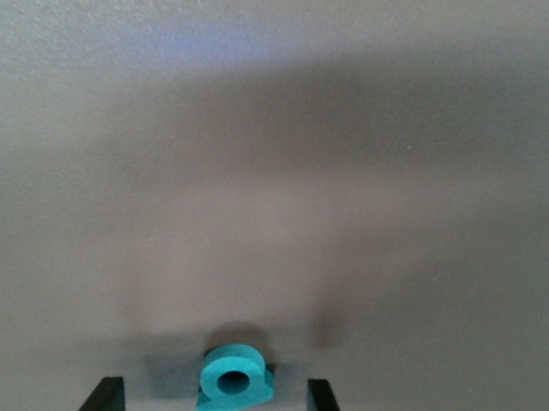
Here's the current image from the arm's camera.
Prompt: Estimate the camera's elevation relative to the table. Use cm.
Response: 13.2

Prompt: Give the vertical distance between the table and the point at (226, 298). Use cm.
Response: 0.0

